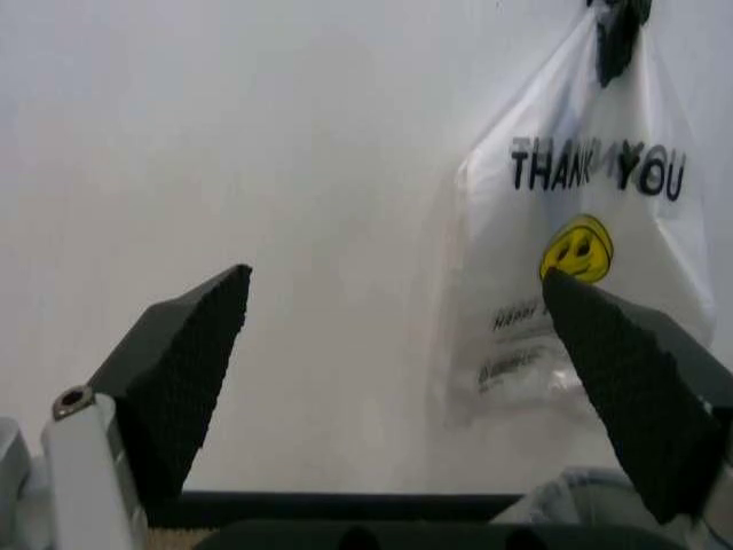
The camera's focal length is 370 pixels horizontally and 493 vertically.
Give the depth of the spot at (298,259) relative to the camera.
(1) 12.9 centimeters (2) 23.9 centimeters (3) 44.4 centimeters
3
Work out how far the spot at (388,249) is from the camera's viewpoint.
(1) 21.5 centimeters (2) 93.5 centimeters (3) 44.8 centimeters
3
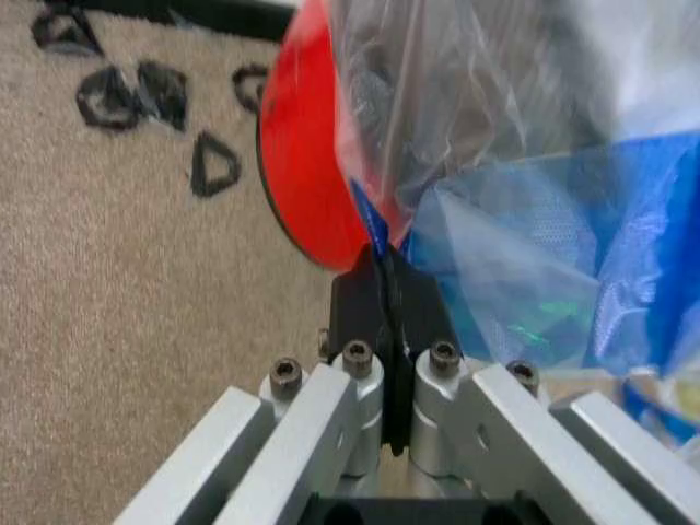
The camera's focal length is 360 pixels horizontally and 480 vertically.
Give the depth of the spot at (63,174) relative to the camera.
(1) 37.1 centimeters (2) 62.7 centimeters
1
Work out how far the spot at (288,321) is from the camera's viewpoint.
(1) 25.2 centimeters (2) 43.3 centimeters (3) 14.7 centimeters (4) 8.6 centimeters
2
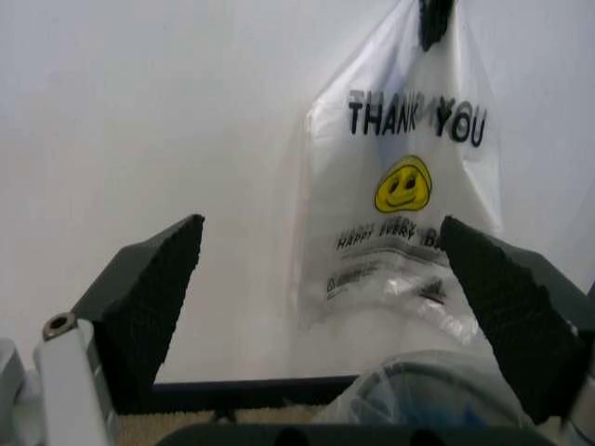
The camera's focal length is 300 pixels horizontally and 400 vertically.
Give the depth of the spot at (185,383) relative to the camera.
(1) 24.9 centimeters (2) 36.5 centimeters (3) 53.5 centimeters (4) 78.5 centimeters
3
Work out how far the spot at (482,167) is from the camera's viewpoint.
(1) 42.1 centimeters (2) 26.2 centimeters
1
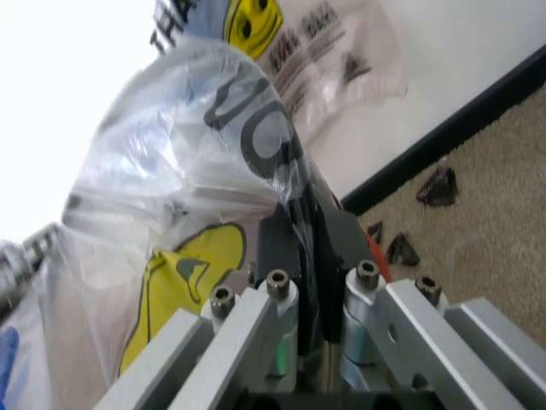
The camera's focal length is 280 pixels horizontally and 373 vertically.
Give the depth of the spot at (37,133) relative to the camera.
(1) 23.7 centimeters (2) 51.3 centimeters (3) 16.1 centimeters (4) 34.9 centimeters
2
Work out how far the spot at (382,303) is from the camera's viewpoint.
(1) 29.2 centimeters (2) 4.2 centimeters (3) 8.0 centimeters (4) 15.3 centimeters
3
